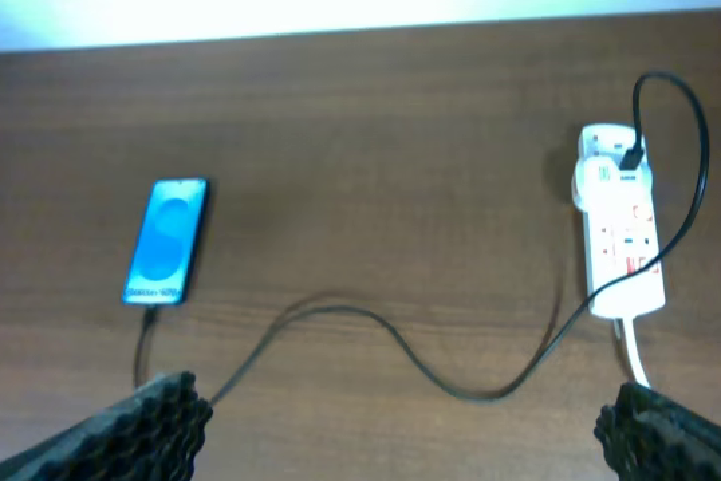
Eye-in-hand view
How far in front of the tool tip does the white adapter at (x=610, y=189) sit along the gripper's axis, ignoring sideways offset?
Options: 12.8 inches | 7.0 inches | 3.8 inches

12.8 inches

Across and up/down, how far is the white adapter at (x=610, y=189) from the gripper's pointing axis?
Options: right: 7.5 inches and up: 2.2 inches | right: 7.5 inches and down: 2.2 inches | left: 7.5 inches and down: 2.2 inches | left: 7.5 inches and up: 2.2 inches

right: 7.5 inches and down: 2.2 inches

